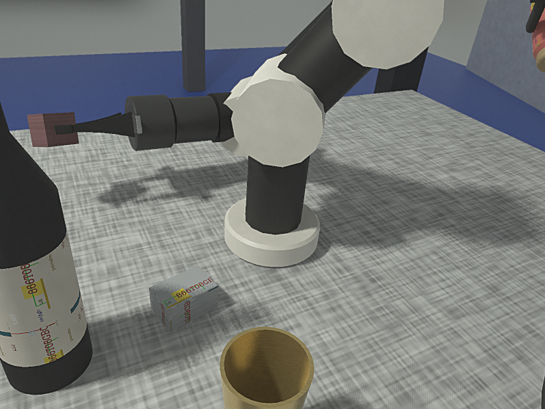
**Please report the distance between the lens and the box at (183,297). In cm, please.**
It's about 46.4 cm away.

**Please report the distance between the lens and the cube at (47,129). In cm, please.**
It's about 55.4 cm away.

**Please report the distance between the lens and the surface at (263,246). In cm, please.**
It's about 54.9 cm away.

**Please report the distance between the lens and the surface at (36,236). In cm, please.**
It's about 31.9 cm away.

